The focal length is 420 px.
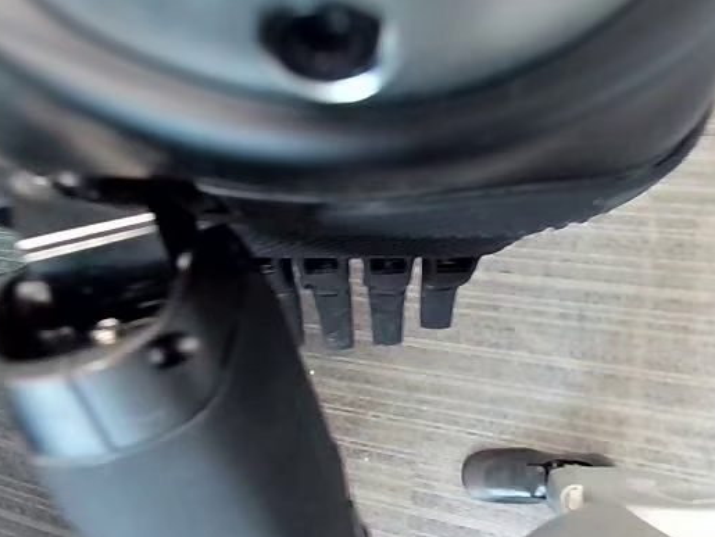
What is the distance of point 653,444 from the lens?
54.8 cm

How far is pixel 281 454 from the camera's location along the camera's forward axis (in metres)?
0.059

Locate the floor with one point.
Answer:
(660, 314)

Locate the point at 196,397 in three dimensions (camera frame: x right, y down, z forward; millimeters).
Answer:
(-19, 16, 50)

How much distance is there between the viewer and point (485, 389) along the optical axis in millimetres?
633

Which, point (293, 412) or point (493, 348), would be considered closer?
point (293, 412)

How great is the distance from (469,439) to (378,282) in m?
0.579

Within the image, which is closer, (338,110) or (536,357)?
(338,110)

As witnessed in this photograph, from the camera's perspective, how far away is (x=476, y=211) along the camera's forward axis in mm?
69

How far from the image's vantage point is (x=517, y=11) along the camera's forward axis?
0.148 feet

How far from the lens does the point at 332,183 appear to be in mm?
58

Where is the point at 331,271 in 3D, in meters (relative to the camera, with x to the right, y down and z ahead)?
(-0.008, 0.001, 0.126)

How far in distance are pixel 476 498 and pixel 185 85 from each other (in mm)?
698

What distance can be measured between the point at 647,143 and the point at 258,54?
0.056 meters

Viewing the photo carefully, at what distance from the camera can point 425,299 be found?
0.545ft

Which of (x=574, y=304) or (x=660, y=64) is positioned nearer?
(x=660, y=64)

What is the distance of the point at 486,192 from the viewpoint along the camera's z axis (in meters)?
0.063

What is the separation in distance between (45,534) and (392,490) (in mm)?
683
